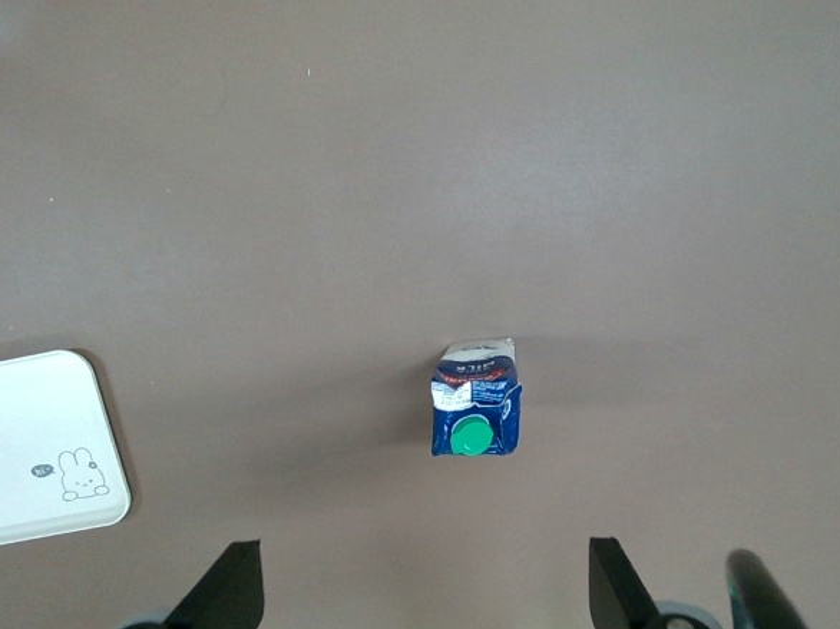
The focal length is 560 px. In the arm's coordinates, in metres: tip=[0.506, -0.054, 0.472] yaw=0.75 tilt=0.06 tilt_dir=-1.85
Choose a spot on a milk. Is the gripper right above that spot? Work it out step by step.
Milk: pixel (476, 401)
Where the gripper would land: (470, 337)
Offset right in the picture ≈ 0.010 m
Offset up in the picture ≈ -0.026 m
Picture right, in the arm's axes = (cos(yaw), sin(yaw)) = (cos(0.75), sin(0.75)) = (0.732, 0.682)
Picture up, in the arm's axes = (-sin(yaw), cos(yaw)) = (-0.682, 0.732)
Move = offset right * picture right + offset up * picture up = 0.010 * (0.732, 0.682) + (-0.026) * (-0.682, 0.732) = (0.025, -0.012) m
Target = tip + move = (0.506, -0.054) + (0.025, -0.012) = (0.531, -0.066) m
Distance to move = sqrt(0.025^2 + (-0.012)^2) = 0.028 m
Lined up (within 0.02 m)? 0.028 >= 0.02, so no
